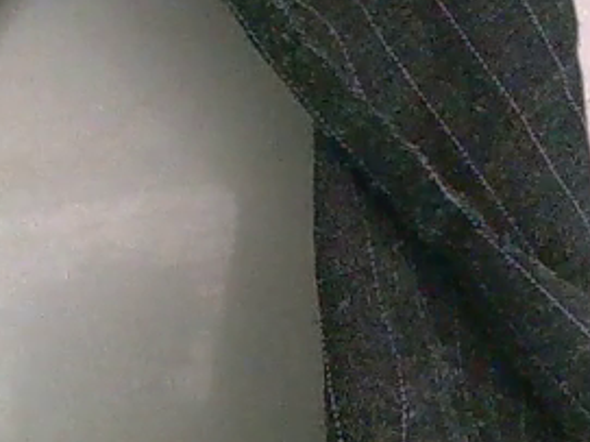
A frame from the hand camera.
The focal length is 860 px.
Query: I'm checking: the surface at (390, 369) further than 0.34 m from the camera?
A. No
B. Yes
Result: A. No
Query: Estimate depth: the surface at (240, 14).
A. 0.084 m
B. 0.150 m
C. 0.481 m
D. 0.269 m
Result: B. 0.150 m
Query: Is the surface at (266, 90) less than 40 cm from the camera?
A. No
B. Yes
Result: B. Yes
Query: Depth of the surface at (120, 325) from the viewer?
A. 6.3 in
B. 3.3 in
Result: A. 6.3 in
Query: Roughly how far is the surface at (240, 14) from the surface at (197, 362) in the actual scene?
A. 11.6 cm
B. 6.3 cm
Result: B. 6.3 cm
